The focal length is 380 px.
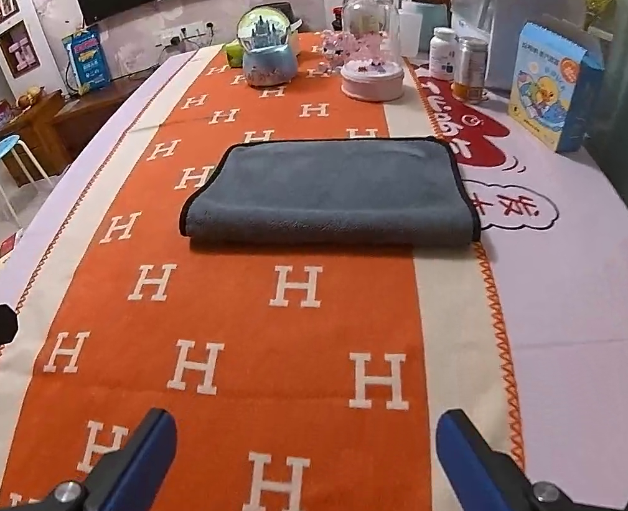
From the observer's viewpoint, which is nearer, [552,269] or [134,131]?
[552,269]

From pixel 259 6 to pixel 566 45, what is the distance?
200.1cm

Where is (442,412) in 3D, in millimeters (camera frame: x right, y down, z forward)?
(96, 113, 254)

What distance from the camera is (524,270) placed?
0.34 meters

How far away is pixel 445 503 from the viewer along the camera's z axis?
207mm

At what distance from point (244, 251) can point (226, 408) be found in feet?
0.54

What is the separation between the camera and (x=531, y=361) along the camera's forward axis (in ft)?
0.90

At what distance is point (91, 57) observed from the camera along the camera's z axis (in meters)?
1.98

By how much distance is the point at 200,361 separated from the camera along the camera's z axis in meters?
0.30

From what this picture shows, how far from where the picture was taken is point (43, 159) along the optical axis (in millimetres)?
2032

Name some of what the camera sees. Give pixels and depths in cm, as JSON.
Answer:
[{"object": "blue carton", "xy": [554, 86], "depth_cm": 43.6}]

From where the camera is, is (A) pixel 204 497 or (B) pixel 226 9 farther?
(B) pixel 226 9

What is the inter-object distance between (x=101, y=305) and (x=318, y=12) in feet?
7.06

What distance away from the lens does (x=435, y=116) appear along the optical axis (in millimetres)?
552

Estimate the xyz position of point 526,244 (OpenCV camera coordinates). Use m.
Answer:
(0.226, -0.018, 0.362)

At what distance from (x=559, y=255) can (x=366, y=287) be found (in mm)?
219

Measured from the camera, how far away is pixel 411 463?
0.753 feet

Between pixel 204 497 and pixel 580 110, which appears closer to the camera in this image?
pixel 204 497
